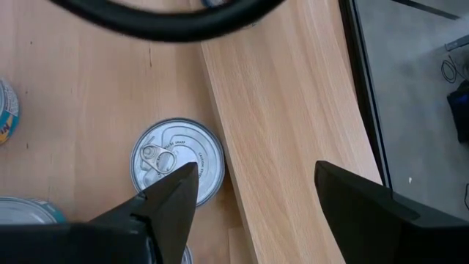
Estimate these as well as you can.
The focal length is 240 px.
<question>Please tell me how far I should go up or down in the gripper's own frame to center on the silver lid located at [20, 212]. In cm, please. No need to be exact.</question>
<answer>Down 6 cm.</answer>
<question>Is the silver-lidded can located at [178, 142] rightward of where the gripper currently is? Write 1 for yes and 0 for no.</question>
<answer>0</answer>
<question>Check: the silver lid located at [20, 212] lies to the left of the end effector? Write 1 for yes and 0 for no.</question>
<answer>1</answer>
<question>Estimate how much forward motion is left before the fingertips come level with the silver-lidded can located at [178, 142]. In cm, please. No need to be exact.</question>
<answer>Around 11 cm.</answer>
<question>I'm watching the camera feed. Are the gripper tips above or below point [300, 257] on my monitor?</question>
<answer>Above.</answer>
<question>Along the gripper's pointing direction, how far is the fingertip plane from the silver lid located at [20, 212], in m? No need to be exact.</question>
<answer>Around 0.04 m.</answer>
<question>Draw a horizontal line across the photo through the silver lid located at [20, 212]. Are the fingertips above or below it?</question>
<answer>Above.</answer>
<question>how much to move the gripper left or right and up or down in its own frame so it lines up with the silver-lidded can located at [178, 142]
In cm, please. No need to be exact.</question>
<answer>Left 6 cm, down 3 cm.</answer>
